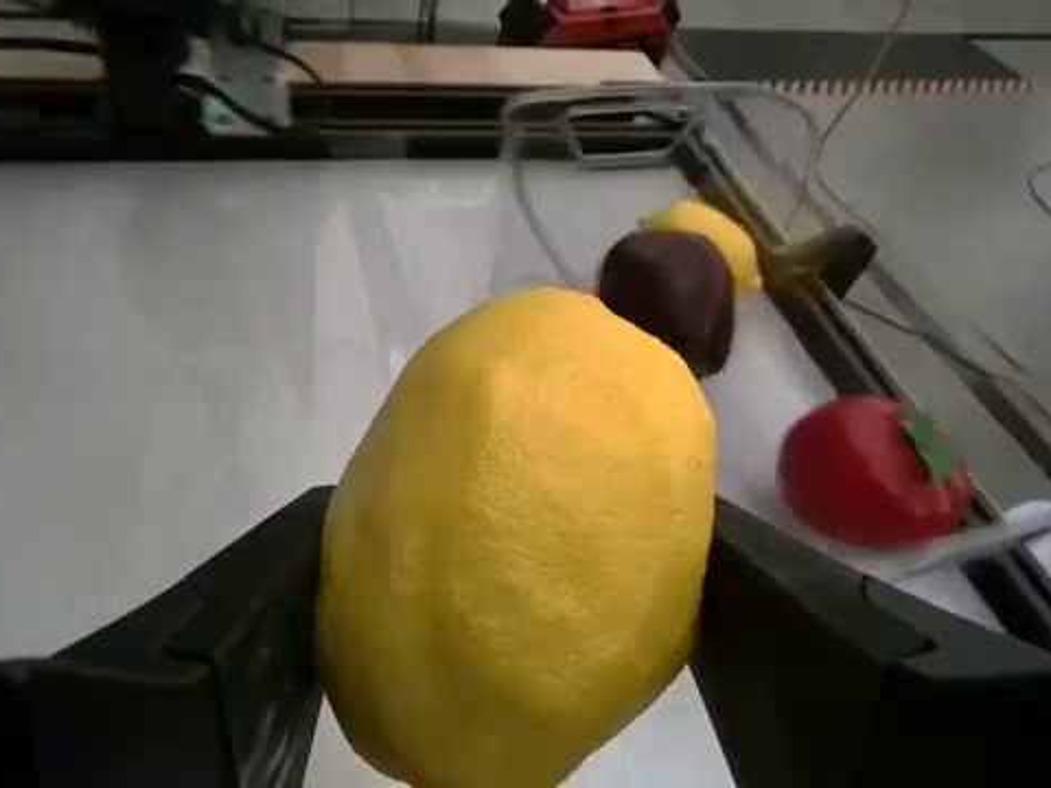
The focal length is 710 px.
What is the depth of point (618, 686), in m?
0.076
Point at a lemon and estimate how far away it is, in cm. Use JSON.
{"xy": [520, 532], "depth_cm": 7.5}
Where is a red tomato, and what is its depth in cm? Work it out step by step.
Position in the image: (874, 480)
Opposite edges: (874, 397), (874, 548)
Apparent size = 548 - 397 = 151 px
Actual size ≈ 5.8 cm
Depth = focal length × actual size / apparent size = 710 × 5.8 / 151 = 27.3 cm
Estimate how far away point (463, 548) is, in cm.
7.5
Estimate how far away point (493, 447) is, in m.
0.077
